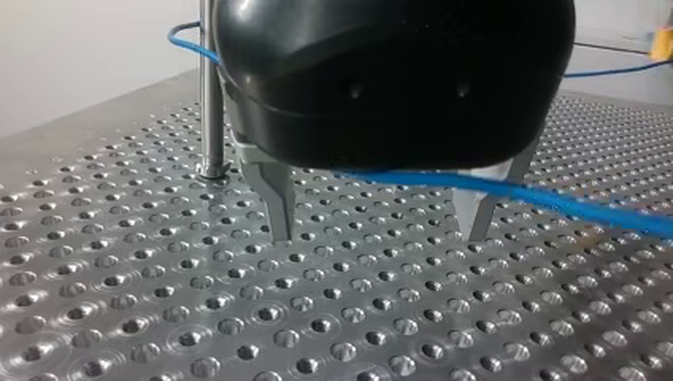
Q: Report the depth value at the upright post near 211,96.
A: It's about 26 cm away.
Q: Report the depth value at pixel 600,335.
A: It's about 19 cm away.
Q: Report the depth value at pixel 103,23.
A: It's about 123 cm away.
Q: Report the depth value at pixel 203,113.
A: It's about 26 cm away.
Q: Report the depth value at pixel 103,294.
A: It's about 18 cm away.
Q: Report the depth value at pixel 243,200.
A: It's about 26 cm away.
